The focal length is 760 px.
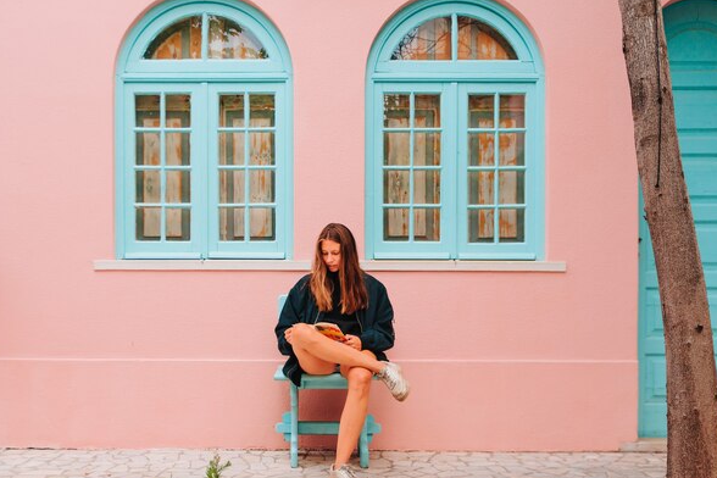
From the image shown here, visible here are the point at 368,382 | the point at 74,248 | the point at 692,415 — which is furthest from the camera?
the point at 74,248

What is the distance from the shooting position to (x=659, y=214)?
369cm

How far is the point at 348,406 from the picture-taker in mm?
4844

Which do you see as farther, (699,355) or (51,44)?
(51,44)

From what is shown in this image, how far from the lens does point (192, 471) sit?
5061 mm

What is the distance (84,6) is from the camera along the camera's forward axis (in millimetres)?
5667

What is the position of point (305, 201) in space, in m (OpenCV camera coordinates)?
(-0.40, -0.28, 5.68)

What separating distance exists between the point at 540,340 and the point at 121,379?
10.4 feet

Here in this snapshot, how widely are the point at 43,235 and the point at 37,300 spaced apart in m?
0.49

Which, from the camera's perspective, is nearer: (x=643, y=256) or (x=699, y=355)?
(x=699, y=355)

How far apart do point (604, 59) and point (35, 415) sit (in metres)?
5.02

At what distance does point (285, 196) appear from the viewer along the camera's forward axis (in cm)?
579

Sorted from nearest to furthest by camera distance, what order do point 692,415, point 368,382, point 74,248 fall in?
point 692,415
point 368,382
point 74,248

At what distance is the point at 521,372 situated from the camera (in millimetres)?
5662

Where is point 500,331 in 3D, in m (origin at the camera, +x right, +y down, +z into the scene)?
(1.07, 0.69, 5.68)

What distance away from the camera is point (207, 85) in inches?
229

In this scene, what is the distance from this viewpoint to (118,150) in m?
5.78

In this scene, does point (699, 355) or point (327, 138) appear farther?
point (327, 138)

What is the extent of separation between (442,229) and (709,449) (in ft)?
8.75

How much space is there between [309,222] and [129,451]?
2.15 m

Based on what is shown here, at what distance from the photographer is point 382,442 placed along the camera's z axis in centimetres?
566

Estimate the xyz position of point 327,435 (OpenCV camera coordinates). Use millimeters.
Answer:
(-233, 1472, 5641)

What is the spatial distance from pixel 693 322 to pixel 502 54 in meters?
2.93
